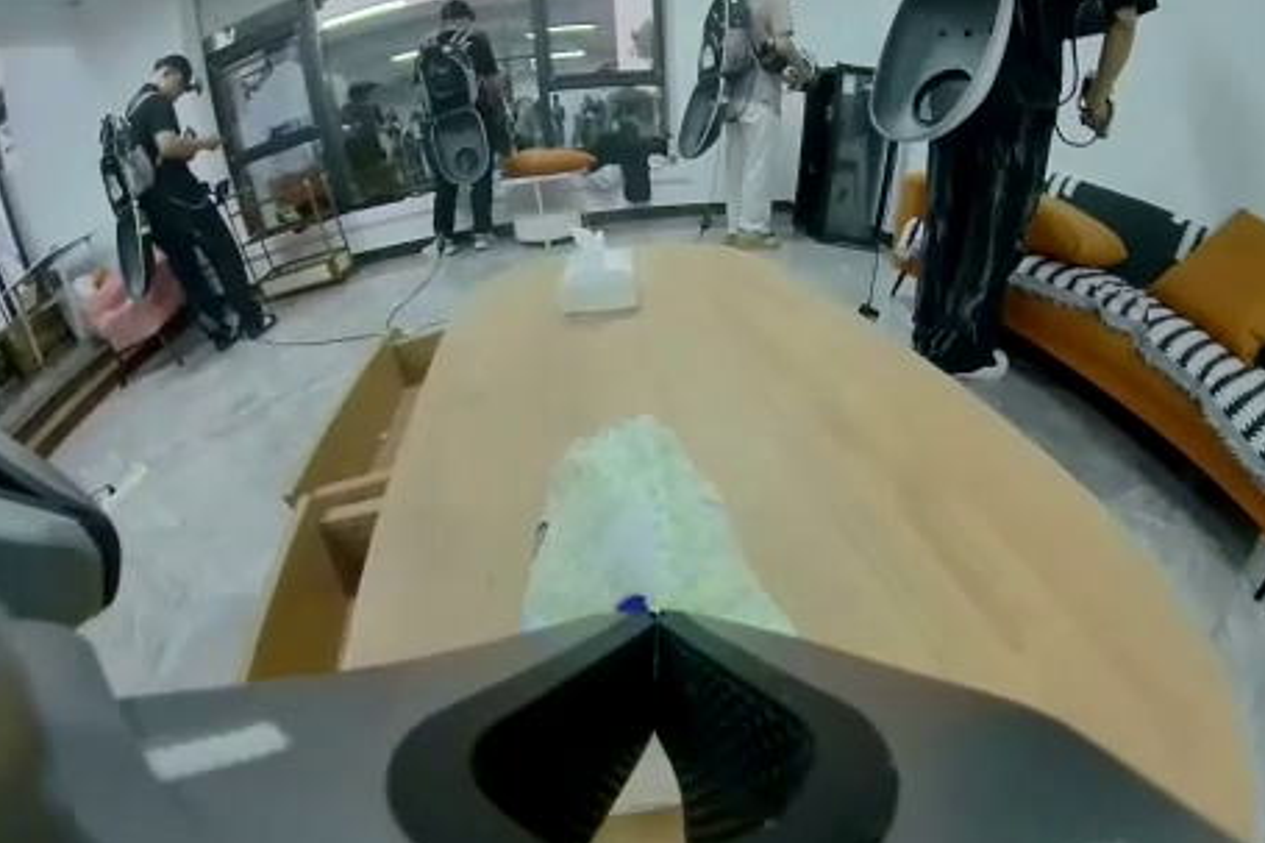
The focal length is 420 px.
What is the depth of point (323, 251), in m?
2.386
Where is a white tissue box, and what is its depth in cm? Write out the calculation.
Location: (596, 282)
Edges: (562, 271), (635, 271)
Size in pixels = 635 - 562 = 73 px
Actual size ≈ 8.4 cm
Depth = focal length * actual size / size in pixels = 420 * 8.4 / 73 = 48.3 cm
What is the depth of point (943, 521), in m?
0.222
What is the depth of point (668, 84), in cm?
256.8
